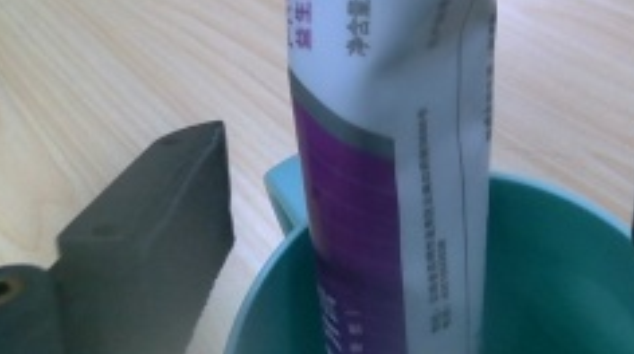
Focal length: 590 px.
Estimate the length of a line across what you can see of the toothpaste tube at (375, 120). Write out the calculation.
Real span ≈ 3.5 cm
Opposite edges: (296, 120), (490, 120)
Span in the image = 490 - 296 = 194 px
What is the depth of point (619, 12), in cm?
31.1
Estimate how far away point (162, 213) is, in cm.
7.2
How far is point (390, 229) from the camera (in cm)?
10.2
